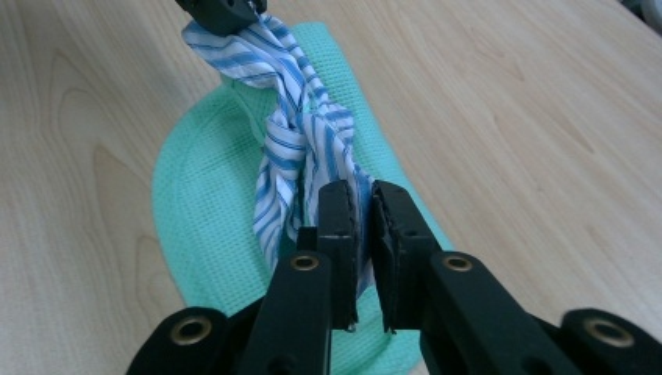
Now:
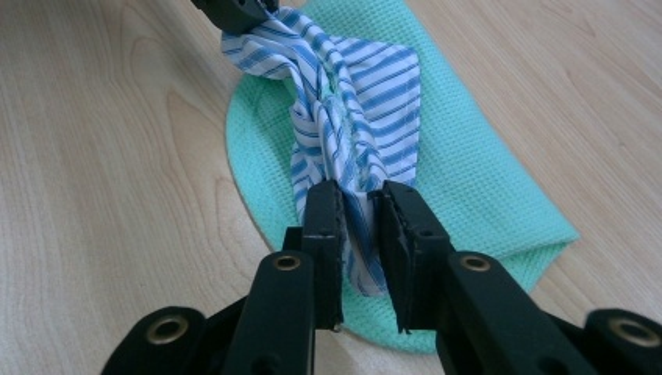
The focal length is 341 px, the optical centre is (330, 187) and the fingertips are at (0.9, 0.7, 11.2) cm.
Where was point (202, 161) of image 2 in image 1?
[125, 219]
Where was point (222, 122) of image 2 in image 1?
[148, 177]
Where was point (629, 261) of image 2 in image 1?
[536, 307]
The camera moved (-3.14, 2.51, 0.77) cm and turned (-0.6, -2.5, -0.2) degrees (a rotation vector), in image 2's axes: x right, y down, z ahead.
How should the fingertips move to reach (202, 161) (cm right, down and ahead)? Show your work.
Match in image 1: (125, 219)
Lens distortion: small
Without the rotation = (125, 219) rotated by (0.6, 2.5, 0.2) degrees = (145, 214)
Parallax in x = 145 - 202 = -57 px
Pixels from centre = 145 - 330 = -185 px
Depth = (focal length * move right - pixels from centre * move ahead) / parallax = (341 * (-3.14) - (-185) * 0.77) / (-57) = (-1070.74 - (-142.45)) / (-57) = -928.29 / (-57) = 16.3 cm
Right of the camera = (x - centre x) * depth / focal length = (202 - 330) * 16.3 / 341 = -6.1 cm
Down from the camera = (y - centre y) * depth / focal length = (161 - 187) * 16.3 / 341 = -1.2 cm
Offset = (right, down, depth) - fingertips = (-6.1, -1.2, 16.3) - (0.9, 0.7, 11.2) = (-7.0, -1.9, 5.1) cm
Would closing now pinch that exact spot? no
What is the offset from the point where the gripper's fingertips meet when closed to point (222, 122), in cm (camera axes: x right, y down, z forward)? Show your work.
Match in image 1: (148, 177)
Lens distortion: small
Without the rotation = (148, 177) rotated by (0.6, 2.5, 0.2) degrees = (167, 173)
Parallax in x = 167 - 222 = -55 px
Pixels from centre = 167 - 330 = -163 px
Depth = (focal length * move right - pixels from centre * move ahead) / parallax = (341 * (-3.14) - (-163) * 0.77) / (-55) = (-1070.74 - (-125.51)) / (-55) = -945.23 / (-55) = 17.2 cm
Right of the camera = (x - centre x) * depth / focal length = (222 - 330) * 17.2 / 341 = -5.4 cm
Down from the camera = (y - centre y) * depth / focal length = (122 - 187) * 17.2 / 341 = -3.3 cm
Offset = (right, down, depth) - fingertips = (-5.4, -3.3, 17.2) - (0.9, 0.7, 11.2) = (-6.3, -4.0, 6.0) cm
Would closing now pinch that exact spot? no
